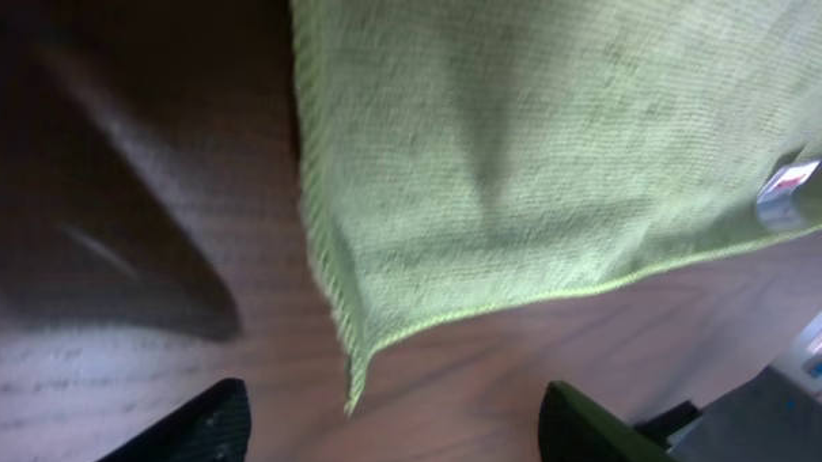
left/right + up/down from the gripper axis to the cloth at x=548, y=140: 4 centimetres right; 4 centimetres up
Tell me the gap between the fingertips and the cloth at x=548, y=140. 8 centimetres
